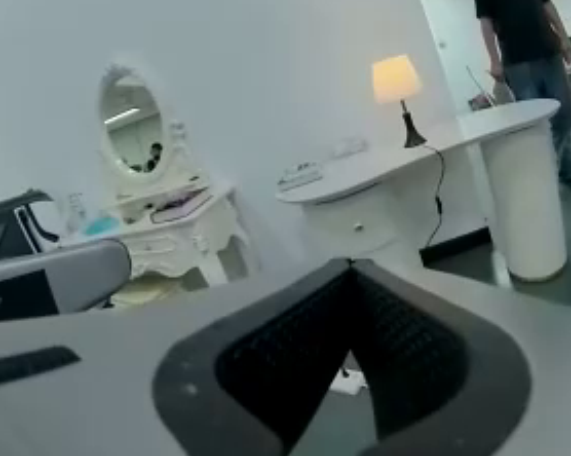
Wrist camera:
Q: I'm wondering how far the surface at (496, 354) is from the surface at (436, 9). (in metres) Round it.
A: About 4.6 m
Q: Pick the nearer of the surface at (522, 206) and the surface at (496, 354).
A: The surface at (496, 354)
Q: Is the surface at (280, 315) farther from the camera than the surface at (120, 19), or is it the other way around?
A: The surface at (120, 19)
Q: Find the distance between the surface at (436, 9) and the camera. (in metres) Round it.
A: About 3.1 m
Q: Tell me which of the surface at (430, 89) and the surface at (202, 148) sits nearer to the lens.
A: The surface at (430, 89)
